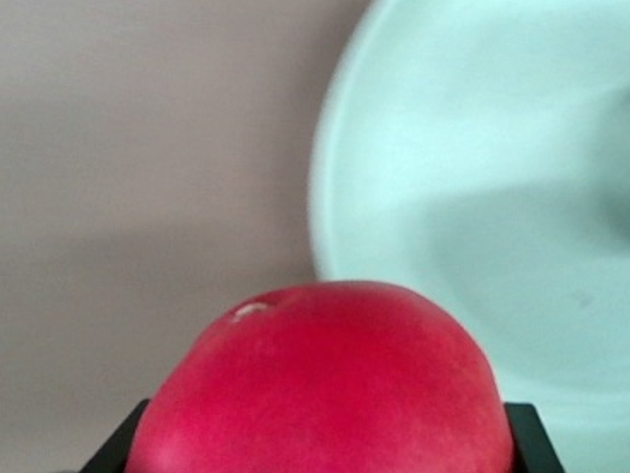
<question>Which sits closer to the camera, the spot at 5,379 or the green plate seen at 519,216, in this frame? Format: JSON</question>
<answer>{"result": "green plate seen at 519,216"}</answer>
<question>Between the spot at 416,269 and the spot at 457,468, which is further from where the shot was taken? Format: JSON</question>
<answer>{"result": "spot at 416,269"}</answer>
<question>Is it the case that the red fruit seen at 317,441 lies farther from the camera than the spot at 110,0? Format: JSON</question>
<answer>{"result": false}</answer>
